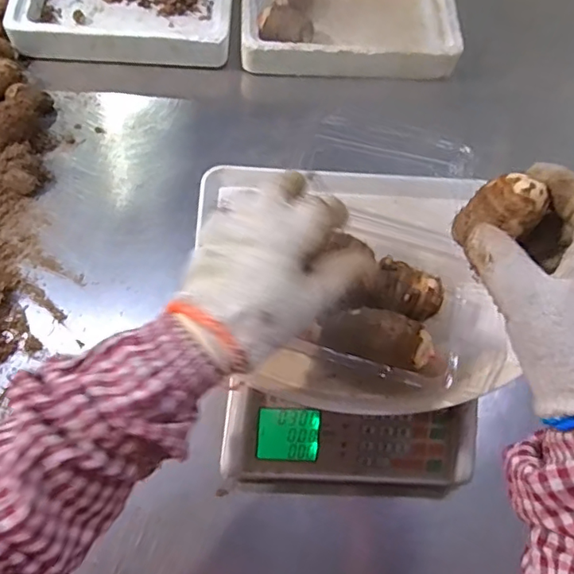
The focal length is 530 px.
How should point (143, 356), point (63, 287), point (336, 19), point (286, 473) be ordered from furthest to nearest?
1. point (336, 19)
2. point (63, 287)
3. point (286, 473)
4. point (143, 356)

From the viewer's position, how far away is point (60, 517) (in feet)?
0.944

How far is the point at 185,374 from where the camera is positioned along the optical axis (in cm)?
30.3

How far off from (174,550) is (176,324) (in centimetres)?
29.7

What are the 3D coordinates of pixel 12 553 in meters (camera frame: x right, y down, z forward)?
(-0.148, 0.143, 0.273)

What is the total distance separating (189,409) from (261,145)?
474mm

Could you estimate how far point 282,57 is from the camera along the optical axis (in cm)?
72.5

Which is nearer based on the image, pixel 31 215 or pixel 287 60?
pixel 31 215

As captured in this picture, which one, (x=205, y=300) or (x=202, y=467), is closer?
(x=205, y=300)

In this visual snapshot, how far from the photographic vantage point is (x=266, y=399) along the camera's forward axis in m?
0.494

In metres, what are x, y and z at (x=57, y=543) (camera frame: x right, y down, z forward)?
(-0.127, 0.141, 0.282)

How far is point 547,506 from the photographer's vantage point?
296 millimetres

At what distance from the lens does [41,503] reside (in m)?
0.274

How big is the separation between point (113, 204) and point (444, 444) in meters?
0.461

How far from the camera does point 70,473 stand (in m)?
0.283

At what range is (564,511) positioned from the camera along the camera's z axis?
29.4 cm

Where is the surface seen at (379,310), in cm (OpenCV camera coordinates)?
(7.5, 2.0, 45.3)

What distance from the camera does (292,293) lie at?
0.333 m

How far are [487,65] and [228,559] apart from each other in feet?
2.545

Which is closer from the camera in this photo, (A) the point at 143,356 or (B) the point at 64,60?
(A) the point at 143,356

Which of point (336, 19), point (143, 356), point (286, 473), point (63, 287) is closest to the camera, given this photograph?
point (143, 356)

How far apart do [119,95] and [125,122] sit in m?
0.051

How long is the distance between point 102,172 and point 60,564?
495 millimetres
